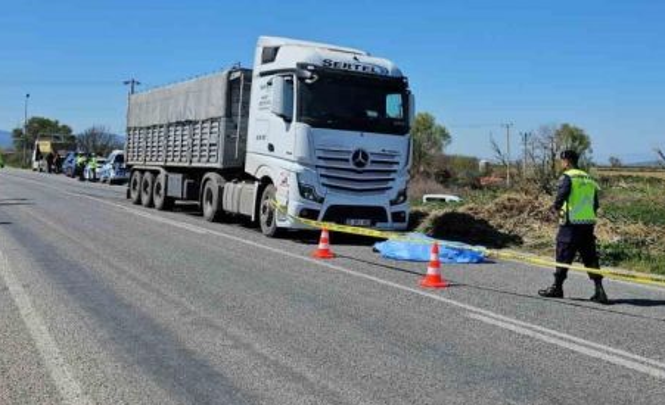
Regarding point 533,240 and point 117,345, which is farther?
point 533,240

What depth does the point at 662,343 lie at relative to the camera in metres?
6.27

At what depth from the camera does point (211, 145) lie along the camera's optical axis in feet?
57.2

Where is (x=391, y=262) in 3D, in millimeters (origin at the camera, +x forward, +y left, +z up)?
(11433, -901, -913)

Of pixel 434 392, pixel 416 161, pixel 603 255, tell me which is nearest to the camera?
pixel 434 392

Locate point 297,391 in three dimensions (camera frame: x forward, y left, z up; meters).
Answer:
(4.98, 0.22, -1.22)

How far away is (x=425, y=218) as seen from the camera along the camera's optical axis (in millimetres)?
18258

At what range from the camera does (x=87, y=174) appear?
51461 millimetres

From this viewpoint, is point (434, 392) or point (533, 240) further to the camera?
point (533, 240)

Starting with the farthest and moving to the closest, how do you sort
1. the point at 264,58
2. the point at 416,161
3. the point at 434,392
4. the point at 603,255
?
the point at 416,161 → the point at 264,58 → the point at 603,255 → the point at 434,392

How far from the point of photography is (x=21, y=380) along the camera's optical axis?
5329 millimetres

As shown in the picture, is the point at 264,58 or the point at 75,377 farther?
the point at 264,58

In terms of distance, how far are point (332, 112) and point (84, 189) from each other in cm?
2416

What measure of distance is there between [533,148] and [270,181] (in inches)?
295

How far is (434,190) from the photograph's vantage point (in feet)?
115

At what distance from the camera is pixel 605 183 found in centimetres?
2801

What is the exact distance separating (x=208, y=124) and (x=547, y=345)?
42.0 ft

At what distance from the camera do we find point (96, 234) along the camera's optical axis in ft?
47.2

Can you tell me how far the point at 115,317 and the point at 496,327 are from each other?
138 inches

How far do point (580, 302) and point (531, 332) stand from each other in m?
1.92

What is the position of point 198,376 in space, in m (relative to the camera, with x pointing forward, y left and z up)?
(5.35, 0.91, -1.19)

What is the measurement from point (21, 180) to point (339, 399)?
42.0m

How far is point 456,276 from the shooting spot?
10165 mm
